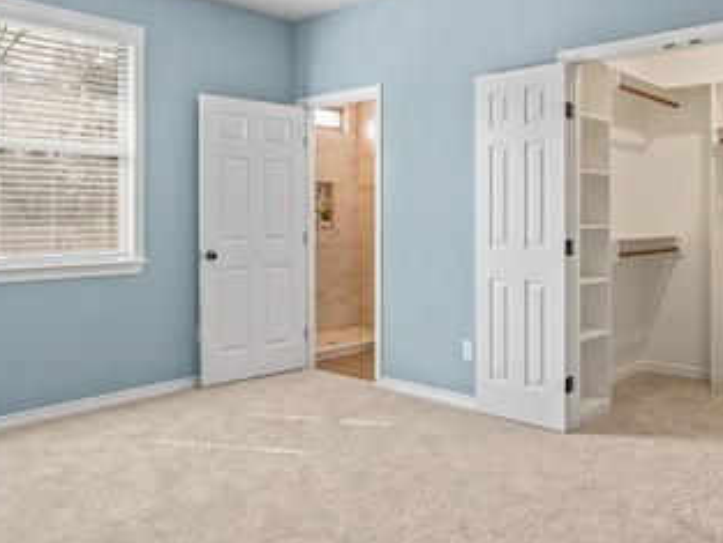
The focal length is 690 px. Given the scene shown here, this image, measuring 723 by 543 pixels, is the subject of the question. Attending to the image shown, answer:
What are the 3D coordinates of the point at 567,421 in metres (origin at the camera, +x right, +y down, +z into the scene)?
(1.19, 0.85, 3.95)

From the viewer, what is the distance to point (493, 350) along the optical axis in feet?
14.1

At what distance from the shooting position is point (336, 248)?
730 cm

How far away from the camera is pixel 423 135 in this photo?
472 cm

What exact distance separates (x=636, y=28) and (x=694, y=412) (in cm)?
237

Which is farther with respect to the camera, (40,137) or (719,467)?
(40,137)

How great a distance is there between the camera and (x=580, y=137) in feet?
13.4

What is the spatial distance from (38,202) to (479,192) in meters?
2.73

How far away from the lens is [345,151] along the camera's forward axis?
7377 mm

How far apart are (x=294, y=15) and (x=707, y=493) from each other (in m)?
4.44

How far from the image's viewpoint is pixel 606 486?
3.16 metres

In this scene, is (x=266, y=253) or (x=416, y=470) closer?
(x=416, y=470)

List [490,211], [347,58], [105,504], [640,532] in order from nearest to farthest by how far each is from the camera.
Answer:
1. [640,532]
2. [105,504]
3. [490,211]
4. [347,58]

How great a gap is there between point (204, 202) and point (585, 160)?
8.94ft

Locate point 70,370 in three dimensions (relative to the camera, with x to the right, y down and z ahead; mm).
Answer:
(-1786, 599, 4716)

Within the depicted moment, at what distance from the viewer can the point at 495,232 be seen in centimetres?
423

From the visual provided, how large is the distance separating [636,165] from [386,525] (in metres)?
3.52

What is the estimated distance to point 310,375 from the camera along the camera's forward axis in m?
5.54

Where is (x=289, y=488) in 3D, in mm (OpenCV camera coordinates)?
(-300, 971, 3327)

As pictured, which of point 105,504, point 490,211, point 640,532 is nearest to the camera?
point 640,532

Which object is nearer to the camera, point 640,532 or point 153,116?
point 640,532

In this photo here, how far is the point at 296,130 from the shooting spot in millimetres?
5621

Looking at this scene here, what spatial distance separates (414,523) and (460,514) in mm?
206
